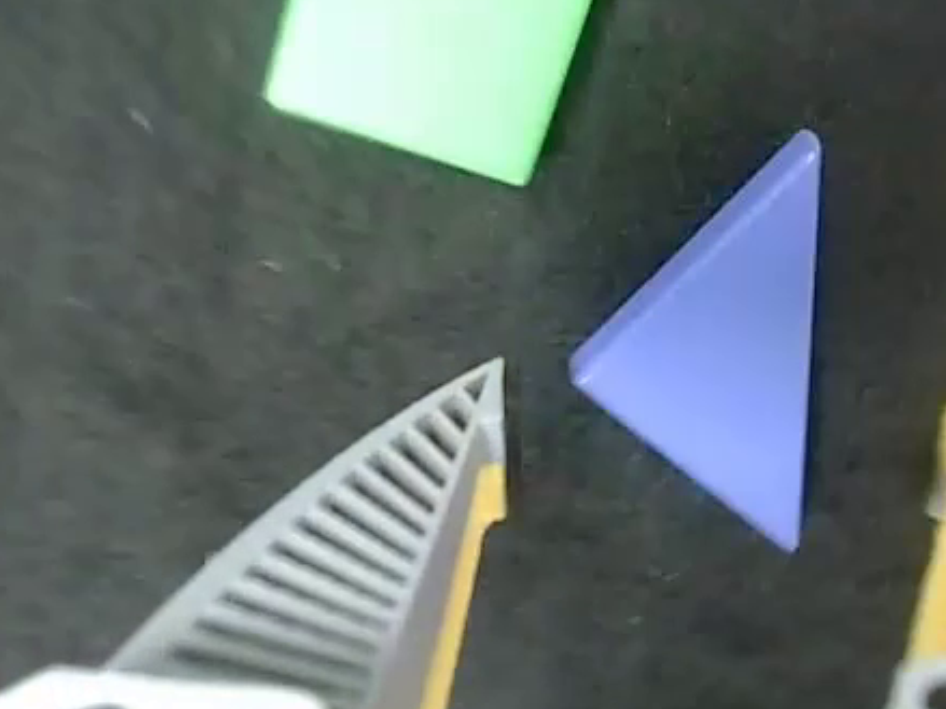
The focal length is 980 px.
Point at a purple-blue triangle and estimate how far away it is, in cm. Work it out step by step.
Location: (722, 348)
Edge pixels: (597, 329), (810, 341)
Span in pixels = √((810 - 597)² + (341 - 329)²) = 213 px
Physical span ≈ 3.0 cm
Distance from the camera = focal length · physical span / span in pixels = 980 · 3.0 / 213 = 13.8 cm
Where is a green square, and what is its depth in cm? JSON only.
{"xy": [438, 1], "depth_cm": 11.6}
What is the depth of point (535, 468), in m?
0.150
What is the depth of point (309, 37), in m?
0.117
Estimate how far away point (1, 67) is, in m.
0.128
